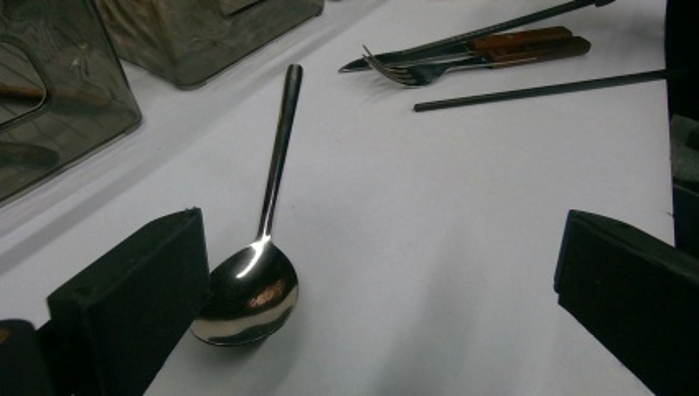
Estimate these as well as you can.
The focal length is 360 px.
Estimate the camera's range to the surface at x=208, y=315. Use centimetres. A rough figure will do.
11 cm.
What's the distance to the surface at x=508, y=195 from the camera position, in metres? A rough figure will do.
0.18 m.
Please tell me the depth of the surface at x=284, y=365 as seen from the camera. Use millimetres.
124 mm.
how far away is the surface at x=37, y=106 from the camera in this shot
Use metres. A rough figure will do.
0.15 m.
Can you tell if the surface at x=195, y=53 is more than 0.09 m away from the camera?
Yes.
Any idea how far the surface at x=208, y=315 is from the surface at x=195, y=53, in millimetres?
160 mm.
